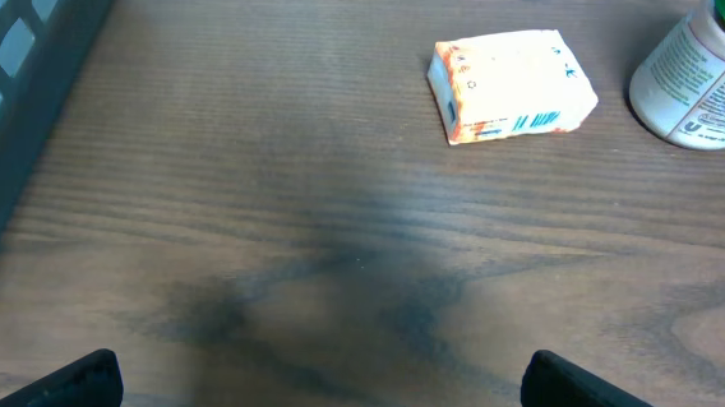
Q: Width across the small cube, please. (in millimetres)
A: 76 millimetres
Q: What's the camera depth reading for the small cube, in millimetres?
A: 208 millimetres
